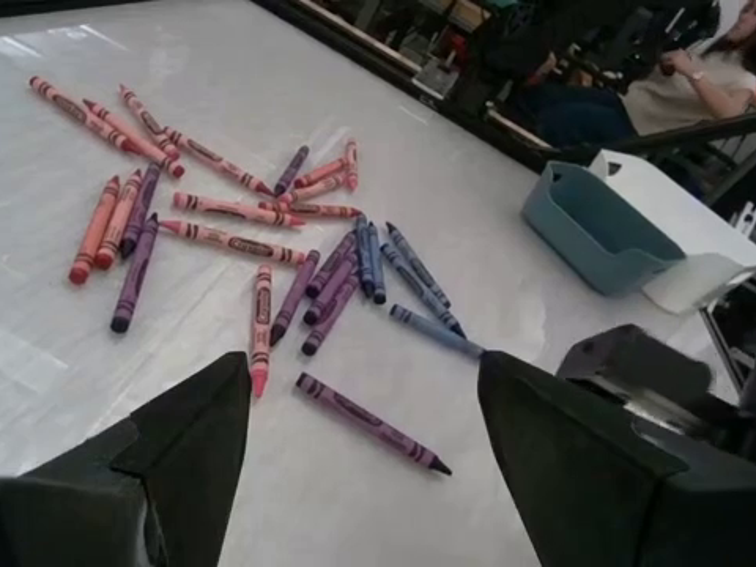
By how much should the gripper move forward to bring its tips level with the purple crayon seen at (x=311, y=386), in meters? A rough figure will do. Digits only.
0.11
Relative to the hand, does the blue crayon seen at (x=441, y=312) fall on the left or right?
right
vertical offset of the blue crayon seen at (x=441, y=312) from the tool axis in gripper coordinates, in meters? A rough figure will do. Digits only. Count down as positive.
0.07
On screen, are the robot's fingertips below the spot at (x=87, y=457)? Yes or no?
no
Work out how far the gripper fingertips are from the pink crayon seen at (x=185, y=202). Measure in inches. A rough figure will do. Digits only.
8
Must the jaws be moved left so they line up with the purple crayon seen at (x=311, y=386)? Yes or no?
yes
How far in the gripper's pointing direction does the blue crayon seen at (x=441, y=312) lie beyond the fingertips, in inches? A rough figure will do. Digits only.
8
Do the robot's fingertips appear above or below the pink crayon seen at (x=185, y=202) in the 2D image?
below
